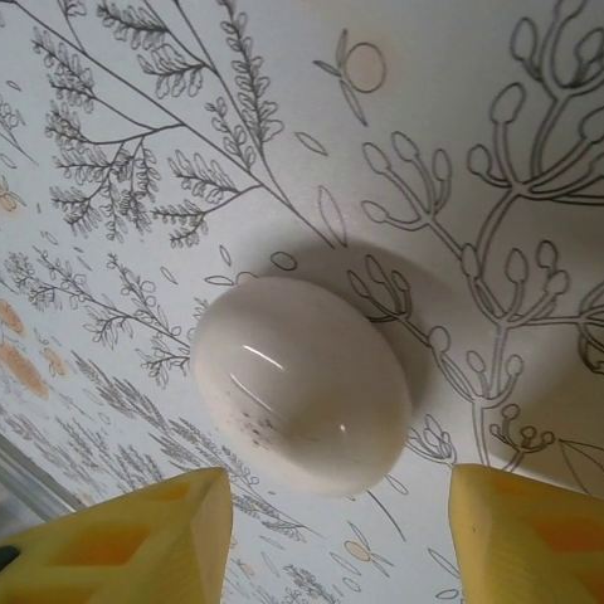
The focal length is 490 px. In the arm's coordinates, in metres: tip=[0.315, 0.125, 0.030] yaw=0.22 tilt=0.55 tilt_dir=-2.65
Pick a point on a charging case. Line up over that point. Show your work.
Charging case: pixel (302, 384)
Where the gripper would land: (345, 482)
Gap right in the picture ≈ -0.009 m
Gap up in the picture ≈ 0.020 m
Picture right, in the arm's axes = (cos(yaw), sin(yaw)) = (cos(0.22), sin(0.22)) = (0.976, 0.218)
Picture up, in the arm's axes = (-sin(yaw), cos(yaw)) = (-0.218, 0.976)
Move = gap right × picture right + gap up × picture up = -0.009 × (0.976, 0.218) + 0.020 × (-0.218, 0.976) = (-0.013, 0.018) m
Target = tip + move = (0.315, 0.125) + (-0.013, 0.018) = (0.302, 0.143) m
Length of the move = √((-0.013)² + 0.018²) = 0.022 m
Already lined up (within 0.02 m)? 0.022 ≥ 0.02, so no
